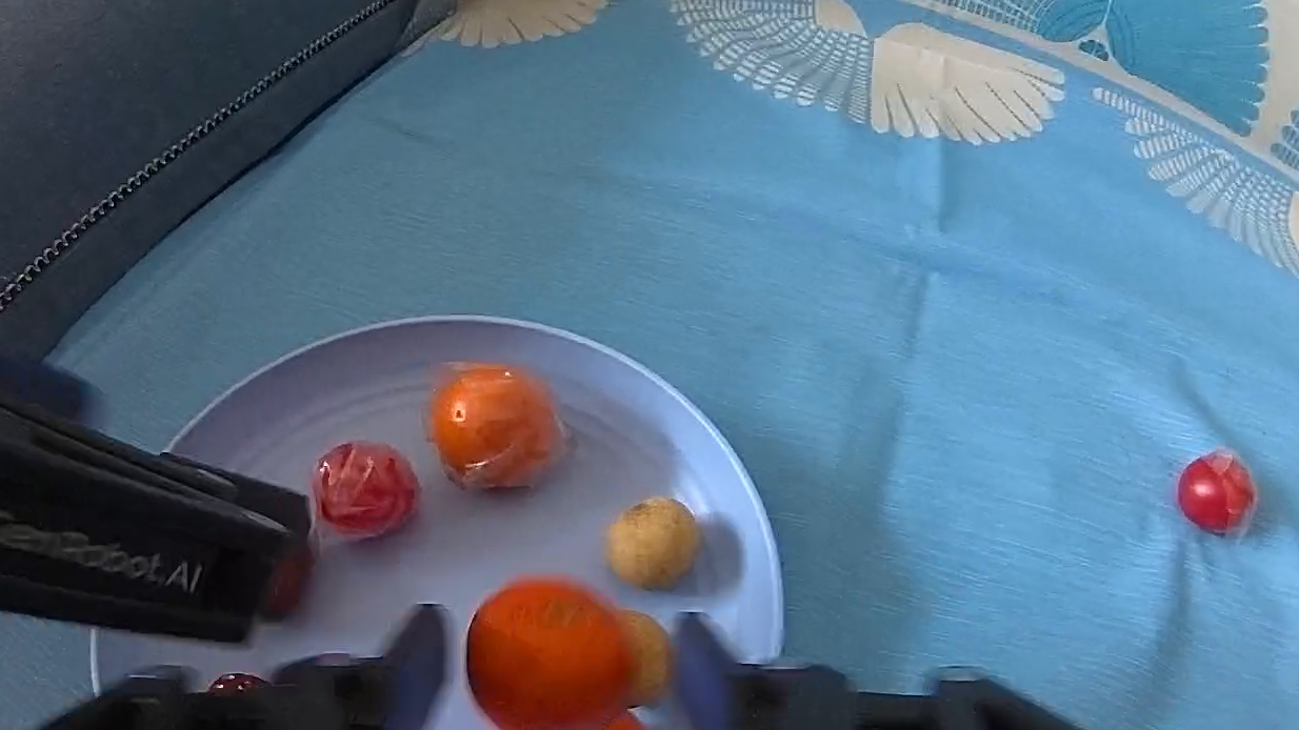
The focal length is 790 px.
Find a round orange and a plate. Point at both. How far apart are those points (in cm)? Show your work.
Round orange: pixel (495, 432), depth ≈ 23.6 cm
Plate: pixel (641, 442), depth ≈ 25.1 cm
Difference in the image plane ≈ 4.5 cm
Depth difference = 25.1 − 23.6 = 1.5 cm
Straight-line distance = √(difference in the image plane² + depth difference²) = √(4.5² + 1.5²) = 4.7 cm
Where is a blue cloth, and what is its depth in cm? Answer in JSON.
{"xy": [963, 361], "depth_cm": 28.5}
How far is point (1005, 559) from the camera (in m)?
0.232
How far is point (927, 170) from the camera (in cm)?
35.7
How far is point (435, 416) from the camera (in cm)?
24.5
